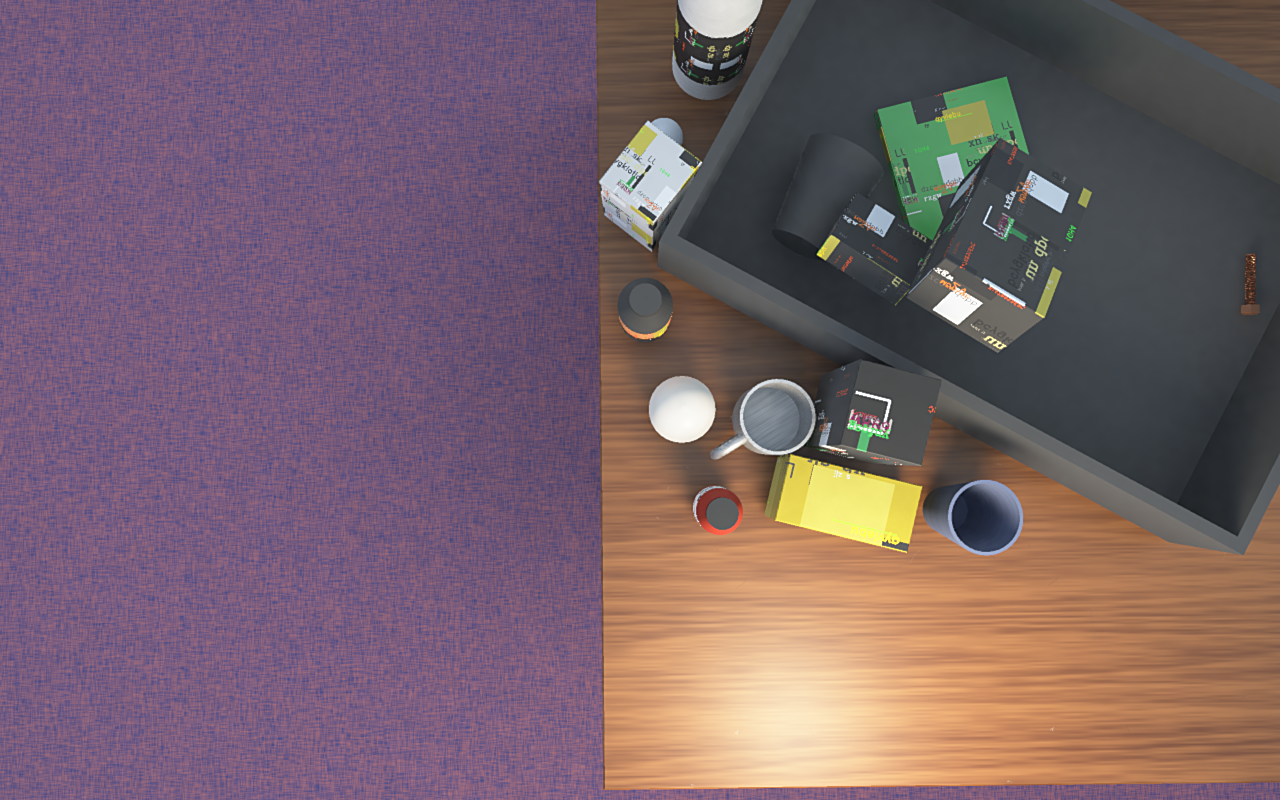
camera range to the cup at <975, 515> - 94.5 centimeters
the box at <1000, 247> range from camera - 79.8 centimeters
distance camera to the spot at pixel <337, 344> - 176.0 centimeters
